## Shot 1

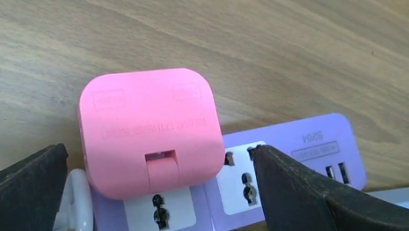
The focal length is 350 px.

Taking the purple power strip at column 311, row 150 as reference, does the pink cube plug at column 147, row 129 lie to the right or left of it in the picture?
left

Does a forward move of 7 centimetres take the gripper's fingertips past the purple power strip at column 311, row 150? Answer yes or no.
Yes.

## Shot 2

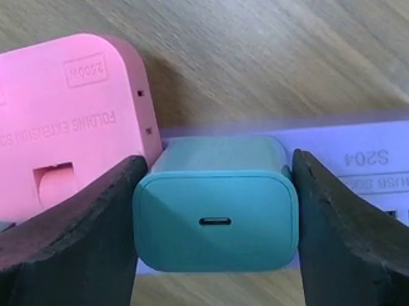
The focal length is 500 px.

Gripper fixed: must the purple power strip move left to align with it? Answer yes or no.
Yes.

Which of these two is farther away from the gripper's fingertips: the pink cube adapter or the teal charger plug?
pink cube adapter

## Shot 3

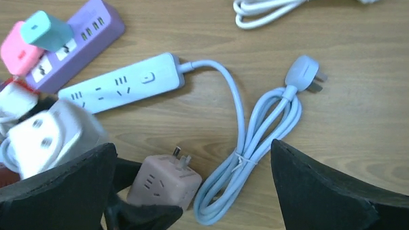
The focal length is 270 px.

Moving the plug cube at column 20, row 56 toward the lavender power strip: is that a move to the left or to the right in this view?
right

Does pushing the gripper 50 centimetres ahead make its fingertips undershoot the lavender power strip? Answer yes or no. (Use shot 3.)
No.

